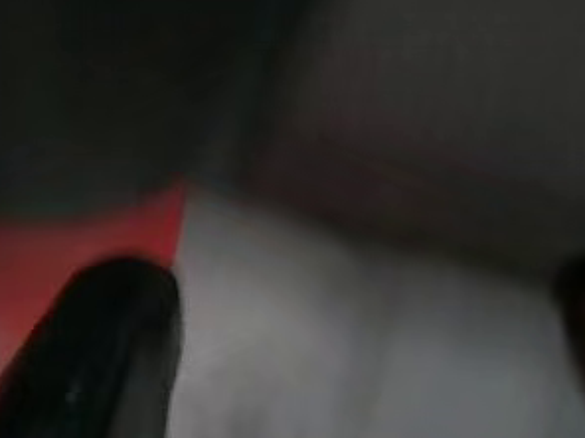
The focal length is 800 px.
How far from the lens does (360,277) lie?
2.945 feet

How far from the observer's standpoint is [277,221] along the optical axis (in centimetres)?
78.8

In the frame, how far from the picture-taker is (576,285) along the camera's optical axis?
0.100m

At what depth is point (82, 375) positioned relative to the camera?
66 millimetres

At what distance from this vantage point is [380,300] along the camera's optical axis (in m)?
0.914

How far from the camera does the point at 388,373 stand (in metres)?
0.902

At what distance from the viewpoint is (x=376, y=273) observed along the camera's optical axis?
2.959 feet

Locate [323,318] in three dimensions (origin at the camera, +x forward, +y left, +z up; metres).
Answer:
(0.893, -0.033, -0.110)

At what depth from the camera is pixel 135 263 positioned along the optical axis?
9.3 centimetres

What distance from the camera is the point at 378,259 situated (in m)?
0.880

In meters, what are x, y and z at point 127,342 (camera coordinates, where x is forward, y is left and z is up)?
(0.072, 0.015, -0.011)
